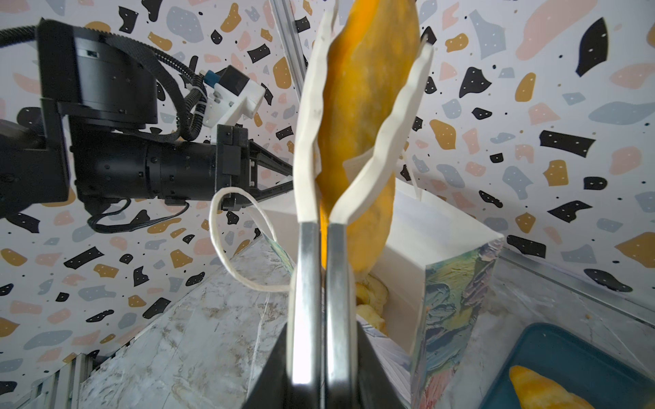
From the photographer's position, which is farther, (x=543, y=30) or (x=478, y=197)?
(x=478, y=197)

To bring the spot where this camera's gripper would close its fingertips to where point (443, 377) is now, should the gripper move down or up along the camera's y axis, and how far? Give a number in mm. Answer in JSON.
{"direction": "down", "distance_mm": 161}

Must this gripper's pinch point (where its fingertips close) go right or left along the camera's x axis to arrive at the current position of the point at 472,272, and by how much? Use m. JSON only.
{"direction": "right", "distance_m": 0.113}

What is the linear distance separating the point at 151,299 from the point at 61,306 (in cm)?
15.0

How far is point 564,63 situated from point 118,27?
0.655 m

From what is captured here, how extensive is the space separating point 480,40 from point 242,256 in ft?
1.991

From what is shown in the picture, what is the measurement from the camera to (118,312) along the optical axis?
1.725ft

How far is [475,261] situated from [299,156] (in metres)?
0.150

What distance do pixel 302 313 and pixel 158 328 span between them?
601 mm

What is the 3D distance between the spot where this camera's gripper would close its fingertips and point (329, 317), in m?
0.033

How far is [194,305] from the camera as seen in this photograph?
51.9 centimetres

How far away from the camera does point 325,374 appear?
63mm

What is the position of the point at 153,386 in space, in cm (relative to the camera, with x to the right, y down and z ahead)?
(-30.5, 31.0, 41.3)

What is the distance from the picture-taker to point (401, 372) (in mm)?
145

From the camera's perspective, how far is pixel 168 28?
0.428m

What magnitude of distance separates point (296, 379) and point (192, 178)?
0.206m

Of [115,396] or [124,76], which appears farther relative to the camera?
[115,396]

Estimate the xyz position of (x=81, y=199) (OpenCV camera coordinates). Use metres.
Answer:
(-0.215, -0.002, 0.204)

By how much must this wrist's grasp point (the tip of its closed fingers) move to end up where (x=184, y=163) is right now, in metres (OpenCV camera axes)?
(-0.128, -0.085, 0.120)

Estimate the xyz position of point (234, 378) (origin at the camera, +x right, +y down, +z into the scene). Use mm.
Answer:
(-149, 278, 388)

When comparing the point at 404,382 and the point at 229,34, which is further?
the point at 229,34

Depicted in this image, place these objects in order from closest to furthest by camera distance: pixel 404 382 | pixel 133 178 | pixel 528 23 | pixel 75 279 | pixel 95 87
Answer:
pixel 404 382 → pixel 95 87 → pixel 133 178 → pixel 528 23 → pixel 75 279

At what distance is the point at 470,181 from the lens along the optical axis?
17.02 inches

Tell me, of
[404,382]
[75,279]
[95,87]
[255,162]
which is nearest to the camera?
[404,382]

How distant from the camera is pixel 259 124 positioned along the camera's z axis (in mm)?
593

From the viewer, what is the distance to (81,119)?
0.178 m

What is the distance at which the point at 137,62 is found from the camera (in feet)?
0.598
